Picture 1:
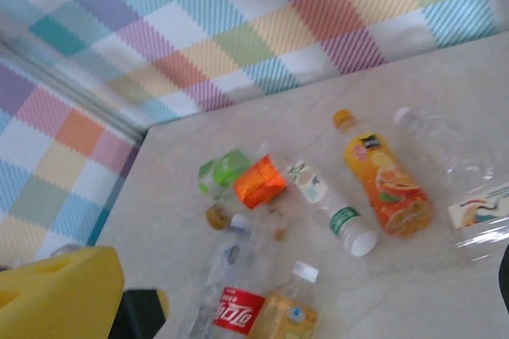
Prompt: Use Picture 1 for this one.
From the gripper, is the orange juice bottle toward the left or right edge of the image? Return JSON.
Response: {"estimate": "right"}

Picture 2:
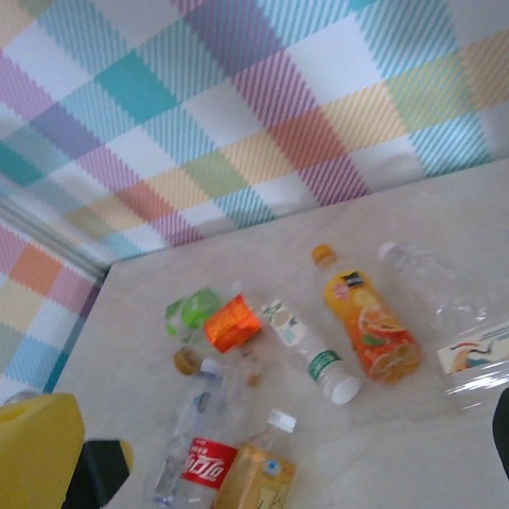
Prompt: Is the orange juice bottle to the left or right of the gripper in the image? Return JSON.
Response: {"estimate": "right"}

